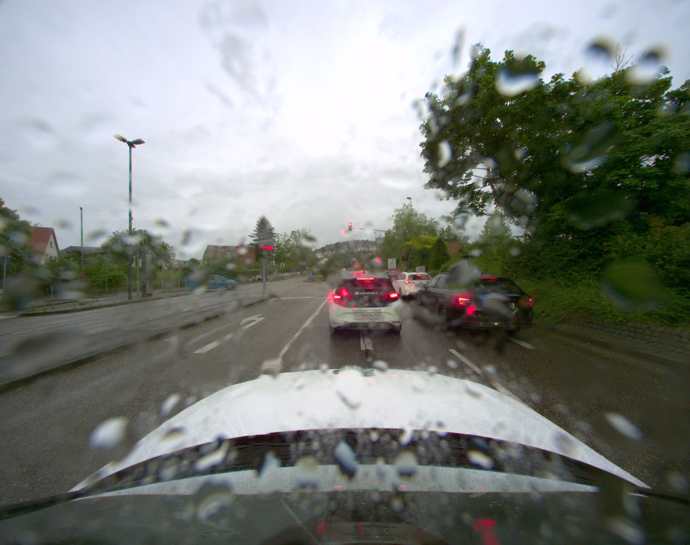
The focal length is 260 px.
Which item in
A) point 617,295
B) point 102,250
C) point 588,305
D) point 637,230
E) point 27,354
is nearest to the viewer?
point 27,354

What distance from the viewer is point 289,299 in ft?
46.9

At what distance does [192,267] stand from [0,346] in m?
36.1

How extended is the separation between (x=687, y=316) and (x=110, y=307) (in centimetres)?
2117

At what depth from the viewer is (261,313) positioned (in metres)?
9.75

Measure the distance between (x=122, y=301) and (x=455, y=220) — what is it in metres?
19.8

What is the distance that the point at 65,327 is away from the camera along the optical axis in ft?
25.8

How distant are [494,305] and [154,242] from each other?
87224 millimetres

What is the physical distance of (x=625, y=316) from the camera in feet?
18.5

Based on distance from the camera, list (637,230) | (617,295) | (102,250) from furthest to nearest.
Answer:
(102,250) → (637,230) → (617,295)

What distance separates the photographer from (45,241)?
41645 mm

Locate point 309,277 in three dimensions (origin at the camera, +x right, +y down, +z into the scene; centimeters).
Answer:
(-558, 84, 3612)

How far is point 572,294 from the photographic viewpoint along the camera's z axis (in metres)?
7.30

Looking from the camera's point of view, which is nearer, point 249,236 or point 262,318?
point 262,318

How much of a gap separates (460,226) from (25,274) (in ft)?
147

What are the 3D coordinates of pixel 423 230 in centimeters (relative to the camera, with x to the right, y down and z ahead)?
(1489, -813, 5242)

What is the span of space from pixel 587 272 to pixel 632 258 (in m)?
1.62

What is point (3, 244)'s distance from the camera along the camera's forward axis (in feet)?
82.8

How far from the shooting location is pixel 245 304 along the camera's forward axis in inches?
453

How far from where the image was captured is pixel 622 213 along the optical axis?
26.0 ft

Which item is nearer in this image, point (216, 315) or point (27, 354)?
point (27, 354)

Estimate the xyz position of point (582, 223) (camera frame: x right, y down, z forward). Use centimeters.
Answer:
(868, -176, 961)

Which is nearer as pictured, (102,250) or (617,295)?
(617,295)
